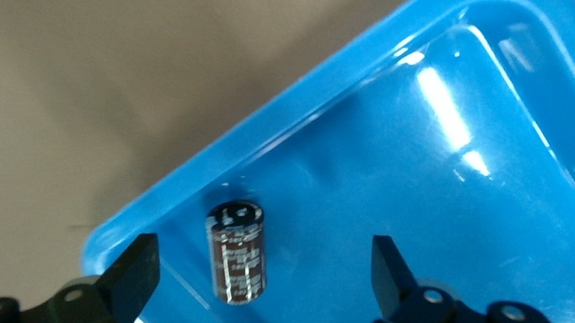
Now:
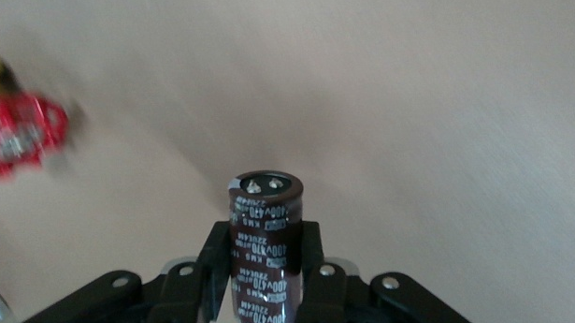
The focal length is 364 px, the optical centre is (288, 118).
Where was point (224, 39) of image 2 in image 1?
out of view
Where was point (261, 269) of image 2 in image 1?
moved
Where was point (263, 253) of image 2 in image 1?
moved
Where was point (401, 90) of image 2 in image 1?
out of view
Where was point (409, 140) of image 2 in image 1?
out of view
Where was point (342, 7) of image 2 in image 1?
out of view
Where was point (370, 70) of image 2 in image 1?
out of view
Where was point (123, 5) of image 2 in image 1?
out of view
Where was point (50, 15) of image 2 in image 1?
out of view
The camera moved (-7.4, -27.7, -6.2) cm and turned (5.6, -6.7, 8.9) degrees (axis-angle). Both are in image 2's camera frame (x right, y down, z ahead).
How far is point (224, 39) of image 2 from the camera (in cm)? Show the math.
Same point in image 1: out of view, so can't triangulate
Depth ≈ 18.7 cm
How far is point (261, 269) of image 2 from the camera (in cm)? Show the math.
Same point in image 1: it moved, so can't triangulate
Depth ≈ 13.9 cm
